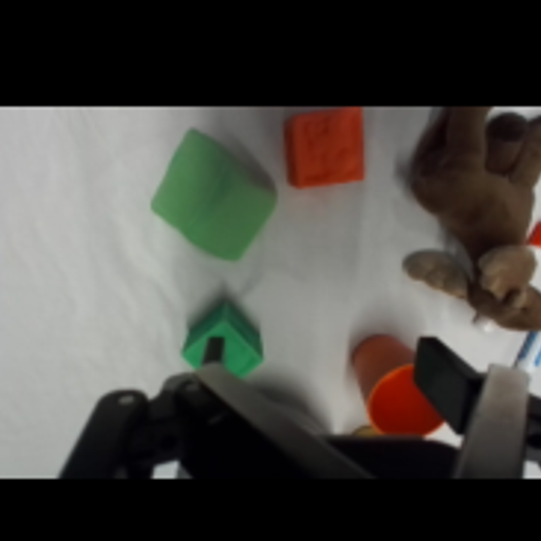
When the red cube at (323, 146) and point (90, 276) are compared by distance to the camera, the closer is the red cube at (323, 146).
The depth offset of point (51, 418) relative to the brown plush toy at (486, 205) is 7.6cm.
Going straight from the brown plush toy at (486, 205) to point (181, 217) covers 25.2cm.
The estimated depth of point (533, 326) from the camera is 34.3cm.
